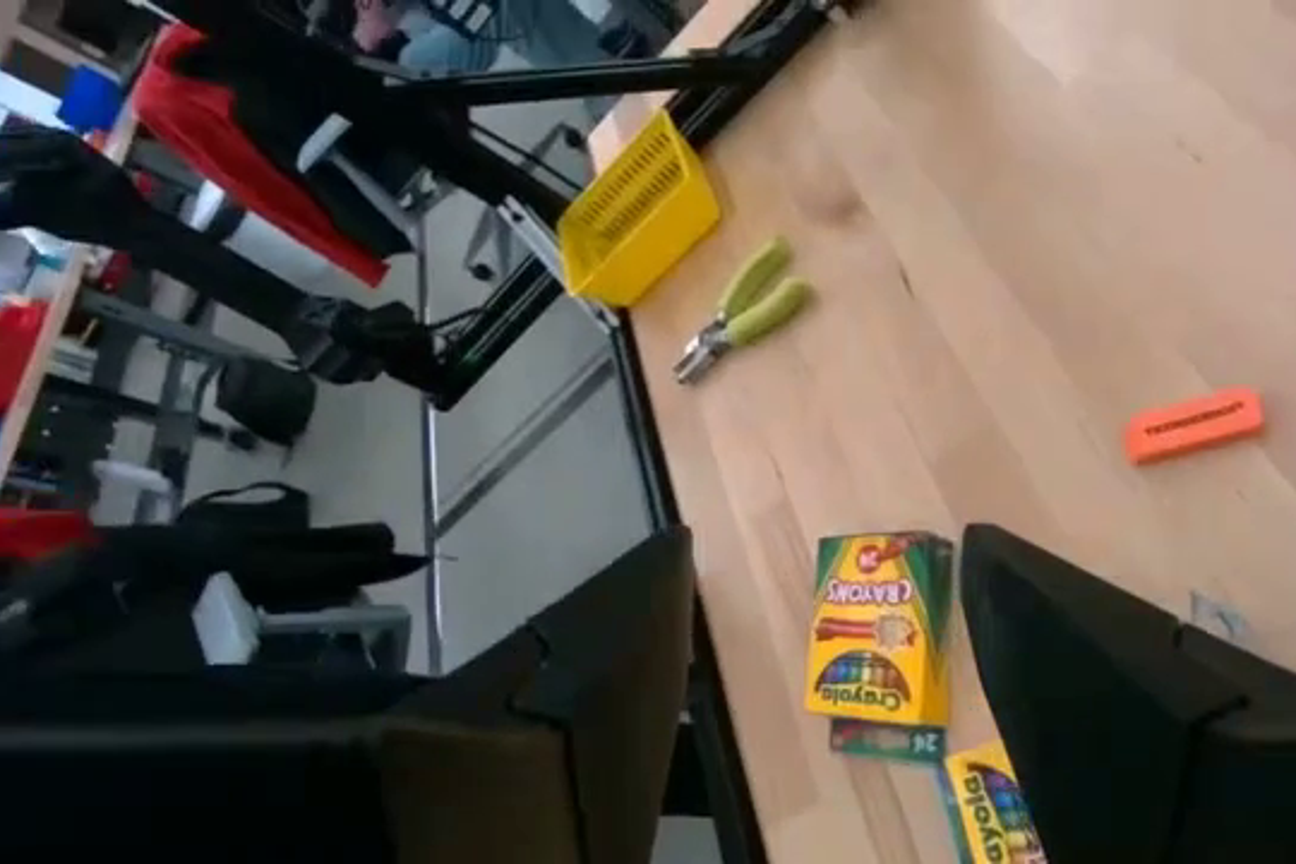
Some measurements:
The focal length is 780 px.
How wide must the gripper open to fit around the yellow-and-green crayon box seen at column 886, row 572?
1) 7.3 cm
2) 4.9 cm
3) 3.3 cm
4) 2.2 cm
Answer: 1
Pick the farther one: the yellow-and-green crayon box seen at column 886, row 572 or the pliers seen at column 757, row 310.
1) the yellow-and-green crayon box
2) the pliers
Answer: 2
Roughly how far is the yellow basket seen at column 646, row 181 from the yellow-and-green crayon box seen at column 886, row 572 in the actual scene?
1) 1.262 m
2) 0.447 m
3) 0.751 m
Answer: 2
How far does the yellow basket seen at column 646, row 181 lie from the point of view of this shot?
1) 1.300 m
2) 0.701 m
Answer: 2
